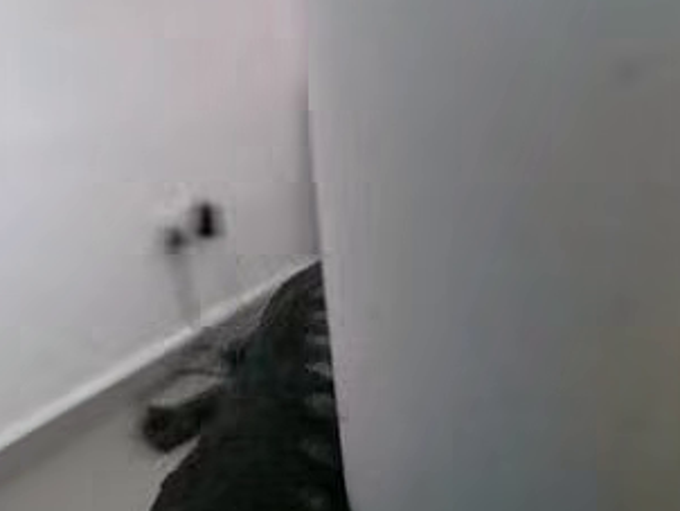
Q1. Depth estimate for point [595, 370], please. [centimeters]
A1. 5.3 centimetres

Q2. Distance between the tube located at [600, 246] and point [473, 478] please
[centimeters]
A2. 1.6 centimetres

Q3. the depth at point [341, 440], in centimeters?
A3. 6.2 centimetres

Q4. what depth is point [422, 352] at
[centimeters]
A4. 5.5 centimetres

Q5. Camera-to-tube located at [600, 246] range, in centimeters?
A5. 5.5 centimetres

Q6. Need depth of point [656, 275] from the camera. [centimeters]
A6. 5.4 centimetres

